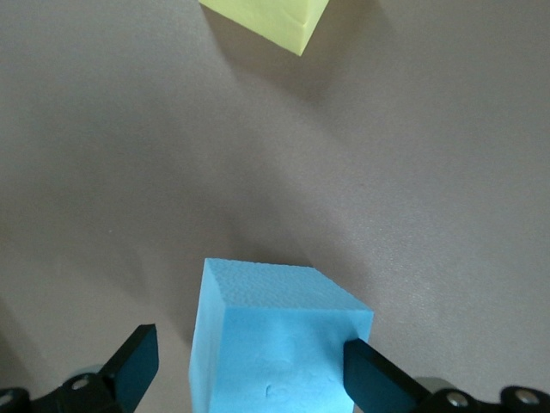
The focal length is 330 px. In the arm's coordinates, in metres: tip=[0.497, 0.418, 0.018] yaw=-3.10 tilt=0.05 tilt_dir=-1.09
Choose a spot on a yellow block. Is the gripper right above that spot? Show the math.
Yellow block: pixel (287, 21)
Going straight down, the gripper lands at: (255, 329)
Error right in the image: about 0.018 m
Error up in the image: about 0.141 m
Image right, in the arm's axes = (cos(yaw), sin(yaw)) = (cos(-3.10), sin(-3.10)) = (-0.999, -0.042)
Image up, in the arm's axes = (-sin(yaw), cos(yaw)) = (0.042, -0.999)
Move = error right * image right + error up * image up = 0.018 * (-0.999, -0.042) + 0.141 * (0.042, -0.999) = (-0.012, -0.142) m
New position = tip + move = (0.497, 0.418) + (-0.012, -0.142) = (0.485, 0.276) m
Distance to move = sqrt((-0.012)^2 + (-0.142)^2) = 0.143 m
Lined up (within 0.02 m)? 0.143 >= 0.02, so no
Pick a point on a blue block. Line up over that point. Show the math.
Blue block: pixel (273, 327)
Going straight down, the gripper lands at: (255, 329)
Error right in the image: about 0.011 m
Error up in the image: about 0.019 m
Image right, in the arm's axes = (cos(yaw), sin(yaw)) = (cos(-3.10), sin(-3.10)) = (-0.999, -0.042)
Image up, in the arm's axes = (-sin(yaw), cos(yaw)) = (0.042, -0.999)
Move = error right * image right + error up * image up = 0.011 * (-0.999, -0.042) + 0.019 * (0.042, -0.999) = (-0.010, -0.019) m
New position = tip + move = (0.497, 0.418) + (-0.010, -0.019) = (0.487, 0.399) m
Distance to move = sqrt((-0.010)^2 + (-0.019)^2) = 0.021 m
Already lined up (within 0.02 m)? 0.021 >= 0.02, so no
